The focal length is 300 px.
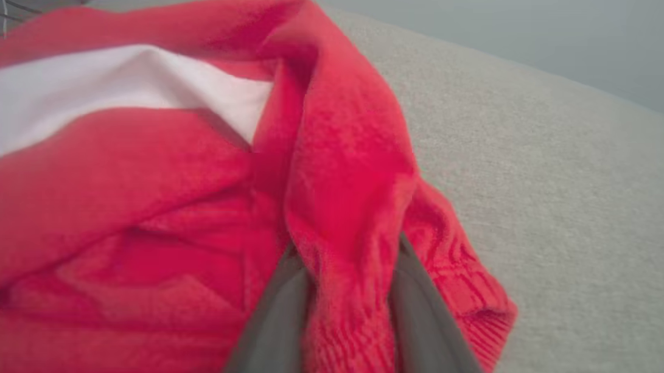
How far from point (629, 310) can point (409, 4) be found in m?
0.555

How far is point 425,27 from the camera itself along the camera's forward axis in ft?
1.805

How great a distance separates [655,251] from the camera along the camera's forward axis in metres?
0.145

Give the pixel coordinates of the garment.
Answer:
[146,201]

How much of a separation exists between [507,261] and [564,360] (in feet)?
0.135

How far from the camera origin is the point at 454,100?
19.1cm

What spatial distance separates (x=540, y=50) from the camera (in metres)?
0.560

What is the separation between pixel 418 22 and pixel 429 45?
371 millimetres

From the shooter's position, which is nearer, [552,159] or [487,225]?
[487,225]

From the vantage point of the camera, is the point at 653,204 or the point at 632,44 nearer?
the point at 653,204

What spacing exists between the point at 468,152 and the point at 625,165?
0.429ft

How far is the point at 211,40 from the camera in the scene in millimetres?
146

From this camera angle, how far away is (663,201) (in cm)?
17.3

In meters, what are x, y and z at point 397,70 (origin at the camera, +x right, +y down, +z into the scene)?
(0.044, -0.078, 0.201)

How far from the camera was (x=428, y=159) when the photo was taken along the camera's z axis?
0.152 m

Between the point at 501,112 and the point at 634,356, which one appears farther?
the point at 501,112

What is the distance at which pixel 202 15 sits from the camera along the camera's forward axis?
5.68 inches

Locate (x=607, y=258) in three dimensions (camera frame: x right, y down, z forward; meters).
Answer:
(0.138, 0.036, 0.136)
